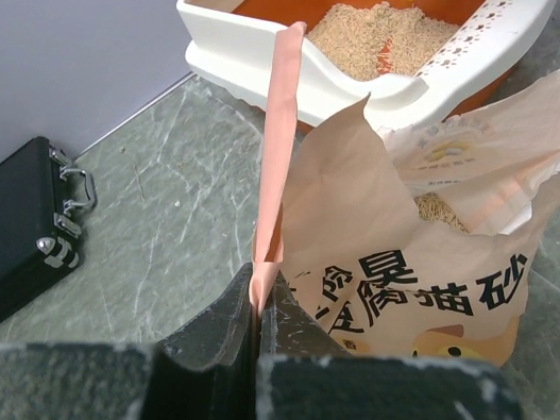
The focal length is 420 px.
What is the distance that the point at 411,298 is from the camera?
20.0cm

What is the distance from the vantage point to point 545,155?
7.69 inches

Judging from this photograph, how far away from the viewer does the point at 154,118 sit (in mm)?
729

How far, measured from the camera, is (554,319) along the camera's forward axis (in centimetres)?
31.0

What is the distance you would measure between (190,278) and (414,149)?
1.111 feet

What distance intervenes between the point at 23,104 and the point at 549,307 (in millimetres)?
792

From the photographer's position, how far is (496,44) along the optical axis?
34.2 centimetres

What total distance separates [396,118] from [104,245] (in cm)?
43.9

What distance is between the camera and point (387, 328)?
0.219 metres

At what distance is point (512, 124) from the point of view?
197 millimetres

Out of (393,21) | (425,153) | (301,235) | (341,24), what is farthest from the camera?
(341,24)

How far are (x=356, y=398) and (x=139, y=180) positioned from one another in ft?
2.132

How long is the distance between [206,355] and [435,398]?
5.0cm

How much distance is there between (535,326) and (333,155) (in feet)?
0.881

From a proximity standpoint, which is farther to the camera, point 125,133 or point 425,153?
point 125,133

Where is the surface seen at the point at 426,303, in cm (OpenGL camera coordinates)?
(7.3, -4.6, -20.3)

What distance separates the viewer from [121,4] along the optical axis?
0.676m

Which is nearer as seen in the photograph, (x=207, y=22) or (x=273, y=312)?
(x=273, y=312)

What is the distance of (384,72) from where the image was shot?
53.7 cm

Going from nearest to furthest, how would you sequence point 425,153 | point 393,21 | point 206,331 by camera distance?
point 206,331 < point 425,153 < point 393,21

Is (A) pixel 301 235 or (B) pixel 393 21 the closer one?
(A) pixel 301 235

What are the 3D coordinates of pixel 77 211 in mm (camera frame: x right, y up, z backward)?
(-313, -2, -639)

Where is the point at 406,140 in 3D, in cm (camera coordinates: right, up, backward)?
(6.5, 3.5, -21.5)
